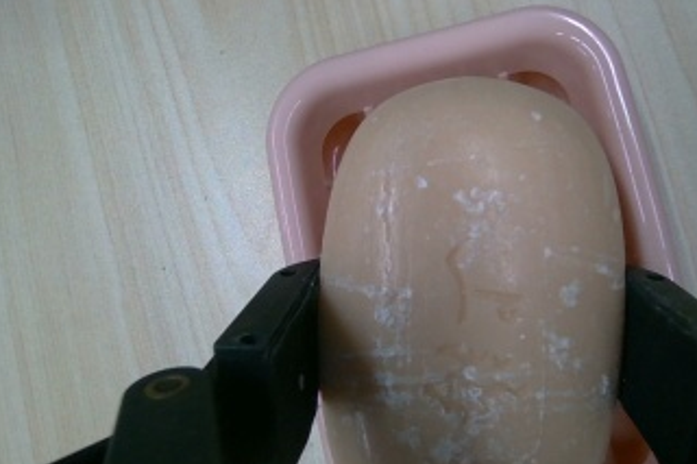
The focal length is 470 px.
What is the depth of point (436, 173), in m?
0.074
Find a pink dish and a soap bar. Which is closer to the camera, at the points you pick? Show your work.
Pink dish: pixel (534, 44), depth ≈ 10.7 cm
Soap bar: pixel (471, 297), depth ≈ 6.9 cm
Comparison: 6.9 < 10.7
Closer: soap bar
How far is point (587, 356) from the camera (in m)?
0.072
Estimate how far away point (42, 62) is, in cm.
15.7
